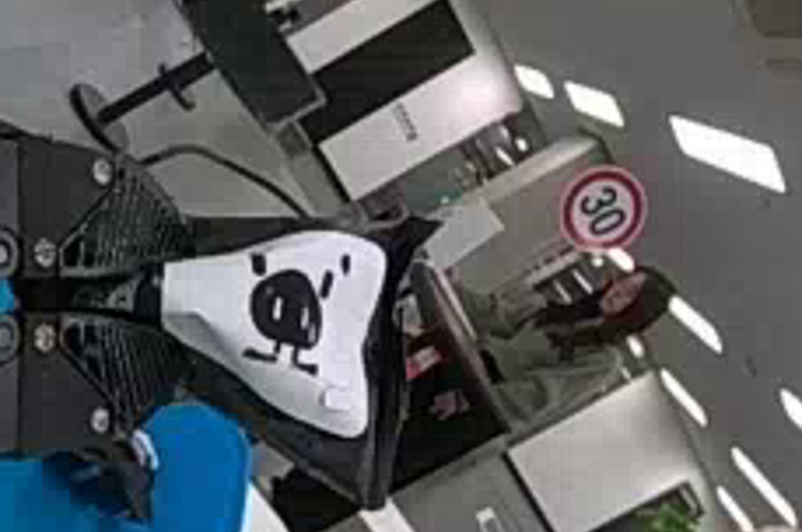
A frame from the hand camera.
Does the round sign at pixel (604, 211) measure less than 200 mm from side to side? No
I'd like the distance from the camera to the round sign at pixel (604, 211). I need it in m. 3.952 m
